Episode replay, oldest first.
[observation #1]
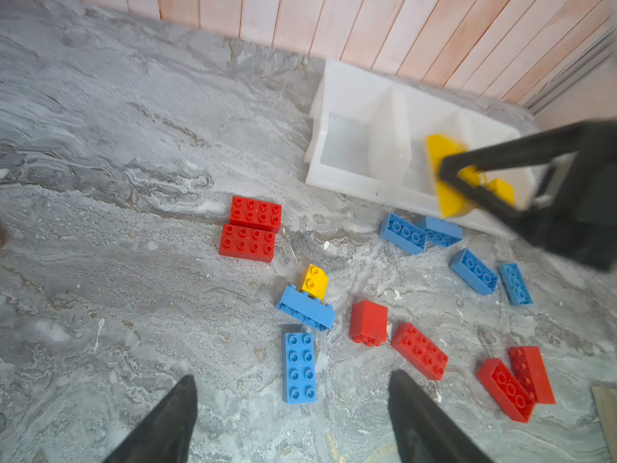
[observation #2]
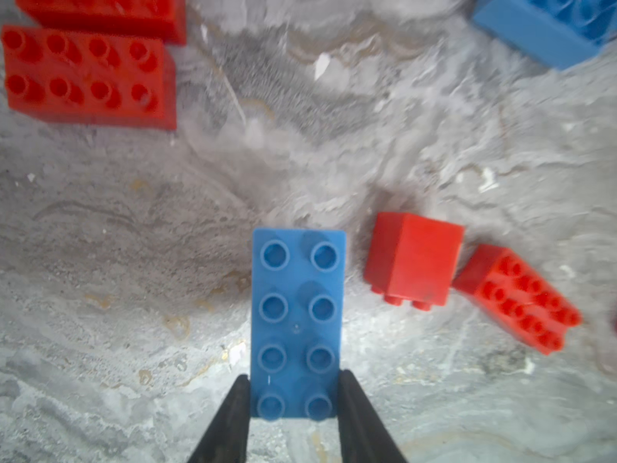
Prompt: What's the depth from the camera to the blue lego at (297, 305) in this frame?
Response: 8.5 centimeters

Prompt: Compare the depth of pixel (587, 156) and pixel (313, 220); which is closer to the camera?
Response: pixel (313, 220)

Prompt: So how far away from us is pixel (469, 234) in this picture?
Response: 16.8 centimeters

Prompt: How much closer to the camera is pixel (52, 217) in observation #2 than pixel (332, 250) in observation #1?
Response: 23.5 centimeters

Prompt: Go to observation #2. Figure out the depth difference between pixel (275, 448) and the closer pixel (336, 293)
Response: 7.3 centimeters

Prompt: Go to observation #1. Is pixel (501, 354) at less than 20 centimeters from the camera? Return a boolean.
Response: false

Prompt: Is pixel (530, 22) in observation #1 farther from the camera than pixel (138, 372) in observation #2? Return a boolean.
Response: true

